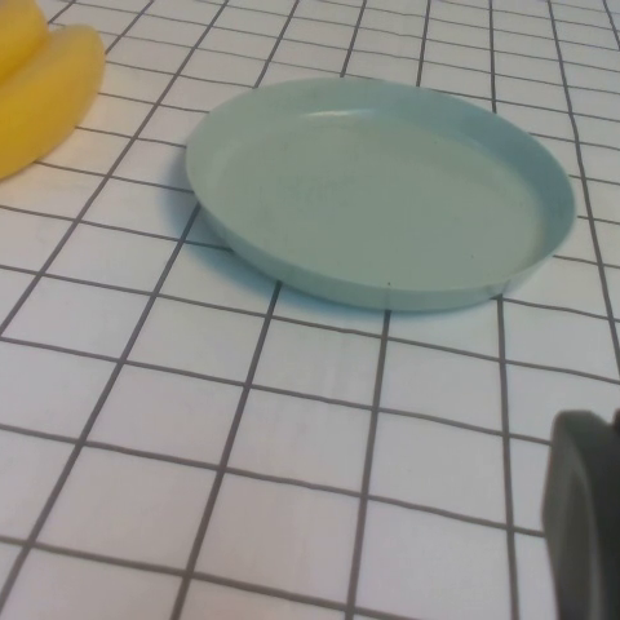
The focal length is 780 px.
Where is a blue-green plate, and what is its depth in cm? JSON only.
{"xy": [376, 195], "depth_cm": 40.5}
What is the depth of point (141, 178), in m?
0.40
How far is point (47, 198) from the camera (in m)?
0.38
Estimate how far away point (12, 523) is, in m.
0.25
